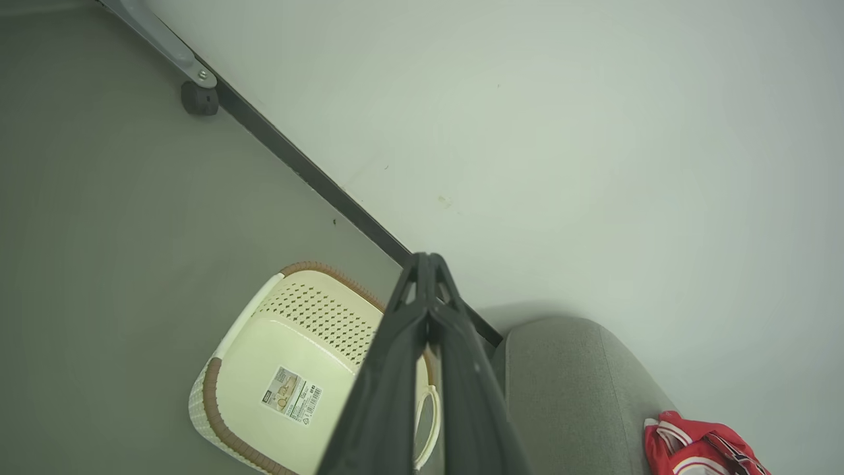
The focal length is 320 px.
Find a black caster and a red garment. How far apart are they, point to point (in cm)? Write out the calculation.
Black caster: pixel (200, 103), depth ≈ 53.0 cm
Red garment: pixel (693, 447), depth ≈ 50.4 cm
Offset across the image ≈ 101.7 cm
Depth offset = 53.0 - 50.4 = 2.6 cm
Distance = √(offset across the image² + depth offset²) = √(101.7² + 2.6²) = 101.7 cm
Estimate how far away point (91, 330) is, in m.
0.346
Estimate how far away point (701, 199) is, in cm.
54.9
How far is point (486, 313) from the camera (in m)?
0.849
